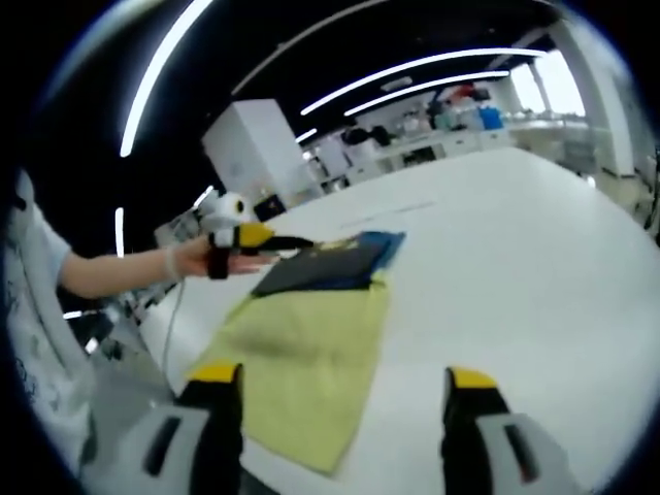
Q1. The garment at (309, 345) from pixel (341, 86), distance?
A1. around 5.422 m

Q2. From where this photo was taken, how far away is pixel (260, 196)?
A2. around 2.871 m

Q3. what's the real distance pixel (260, 196) to pixel (227, 253)
A3. around 2.913 m

Q4. What's the 3D distance pixel (505, 162) to pixel (400, 206)?
A4. around 0.461 m

Q5. Say which is more distant from the camera: the garment at (309, 345) or pixel (341, 86).
A5. pixel (341, 86)

Q6. How far into the scene is pixel (400, 206), counting from the camera?
A6. around 0.547 m

Q7. Distance of pixel (465, 216) relative to pixel (352, 189)?
A7. around 0.838 m

